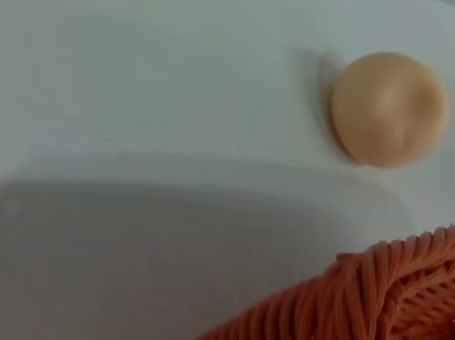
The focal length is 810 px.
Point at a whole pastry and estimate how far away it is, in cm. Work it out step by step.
Pixel: (390, 108)
Endpoints: (381, 52), (388, 166)
Apparent size = sqrt((388 - 381)**2 + (166 - 52)**2) = 114 px
Real size ~ 5.9 cm
Depth = focal length * real size / apparent size = 810 * 5.9 / 114 = 41.9 cm
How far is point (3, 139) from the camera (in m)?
0.279
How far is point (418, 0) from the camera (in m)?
0.578
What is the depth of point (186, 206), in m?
0.333
